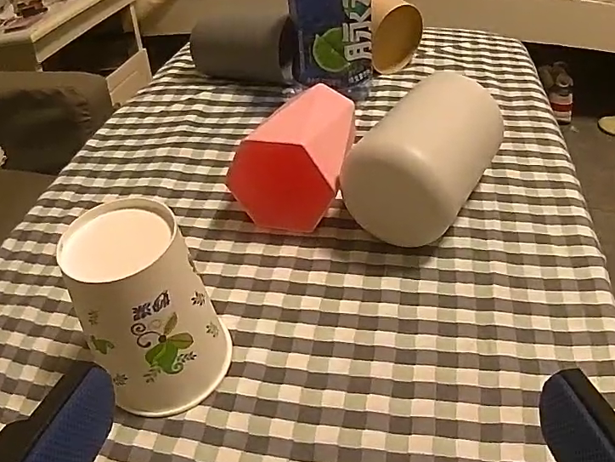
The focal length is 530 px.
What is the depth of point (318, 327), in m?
0.259
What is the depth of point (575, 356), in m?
0.231
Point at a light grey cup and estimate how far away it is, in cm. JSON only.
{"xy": [420, 157], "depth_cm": 26.1}
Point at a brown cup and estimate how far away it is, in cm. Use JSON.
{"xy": [398, 30], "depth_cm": 46.9}
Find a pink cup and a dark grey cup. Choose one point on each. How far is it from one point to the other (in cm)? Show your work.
Pink cup: at (292, 162), depth ≈ 28.6 cm
Dark grey cup: at (241, 48), depth ≈ 44.6 cm
Gap across the image ≈ 13.3 cm
Depth gap = 44.6 - 28.6 = 16.0 cm
Total distance = √(gap across the image² + depth gap²) = √(13.3² + 16.0²) = 20.8 cm
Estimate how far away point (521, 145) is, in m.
0.378
